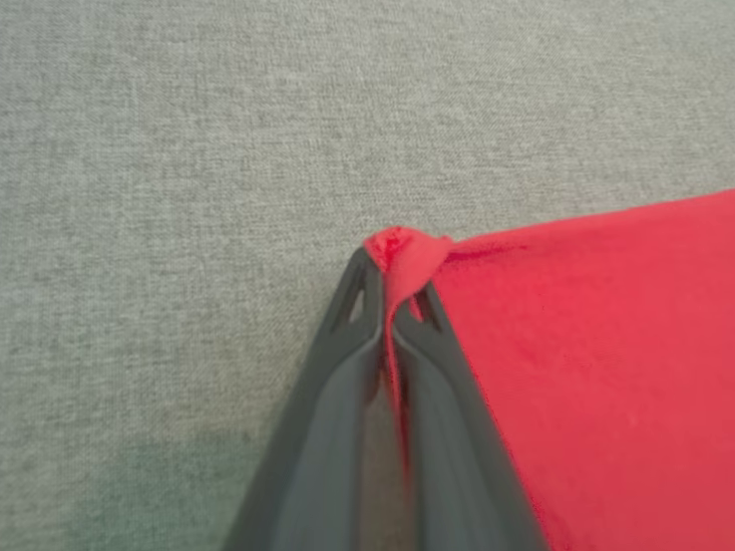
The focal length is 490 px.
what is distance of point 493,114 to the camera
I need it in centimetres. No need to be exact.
It's about 15cm away.
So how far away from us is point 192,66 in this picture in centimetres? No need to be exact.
It's roughly 13cm from the lens.
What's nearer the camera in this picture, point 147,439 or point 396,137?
Point 147,439 is closest.
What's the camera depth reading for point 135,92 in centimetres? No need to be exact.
That's 12cm.
